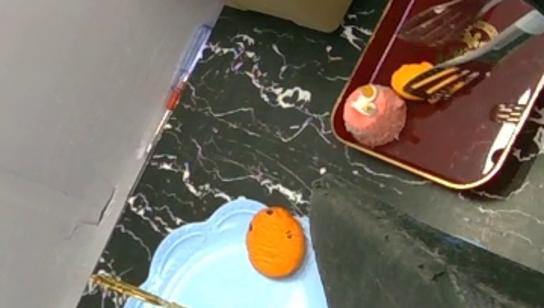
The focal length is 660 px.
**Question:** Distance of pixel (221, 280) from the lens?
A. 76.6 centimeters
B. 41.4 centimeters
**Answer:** B. 41.4 centimeters

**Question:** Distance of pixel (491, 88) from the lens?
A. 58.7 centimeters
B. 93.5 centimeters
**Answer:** A. 58.7 centimeters

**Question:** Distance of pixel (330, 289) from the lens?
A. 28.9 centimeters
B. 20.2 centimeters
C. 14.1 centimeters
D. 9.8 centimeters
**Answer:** C. 14.1 centimeters

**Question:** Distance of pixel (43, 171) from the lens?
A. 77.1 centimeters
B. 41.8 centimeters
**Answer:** A. 77.1 centimeters

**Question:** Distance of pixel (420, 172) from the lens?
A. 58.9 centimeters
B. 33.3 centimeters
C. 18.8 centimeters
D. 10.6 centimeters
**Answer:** A. 58.9 centimeters

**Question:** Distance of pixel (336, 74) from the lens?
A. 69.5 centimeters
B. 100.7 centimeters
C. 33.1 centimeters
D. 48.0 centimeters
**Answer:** A. 69.5 centimeters

